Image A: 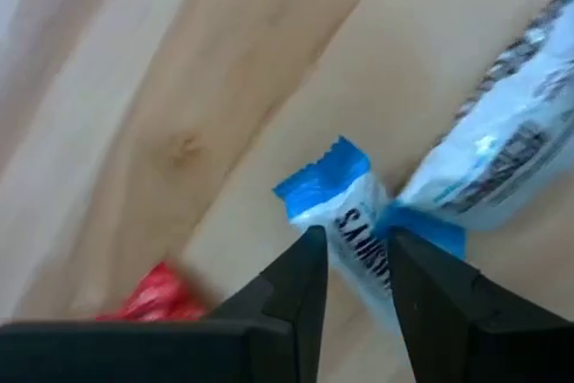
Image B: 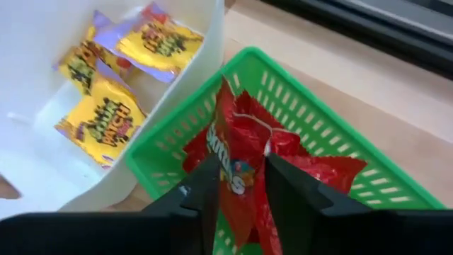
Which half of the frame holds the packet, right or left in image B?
Left.

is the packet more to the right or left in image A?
Right.

